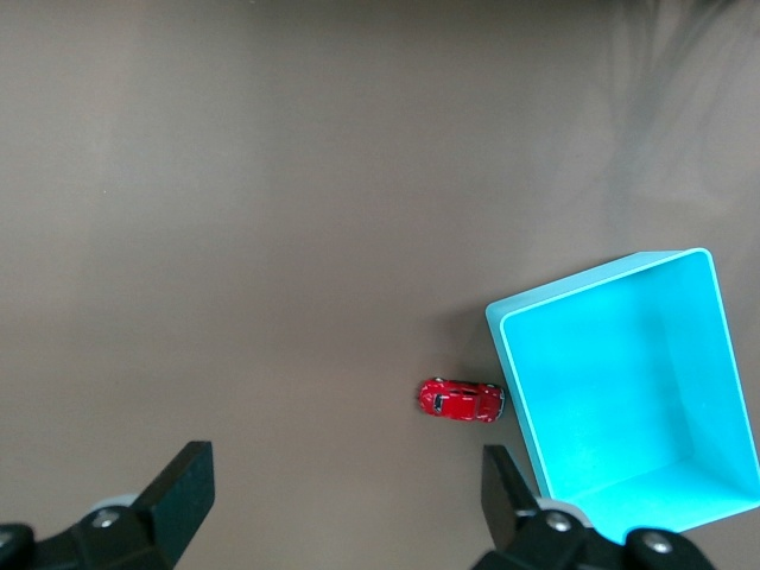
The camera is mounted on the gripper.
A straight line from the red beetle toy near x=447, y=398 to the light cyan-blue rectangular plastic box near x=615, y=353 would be 24 centimeters long.
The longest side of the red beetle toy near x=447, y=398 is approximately 11 centimeters.
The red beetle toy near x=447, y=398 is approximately 5 centimeters in width.
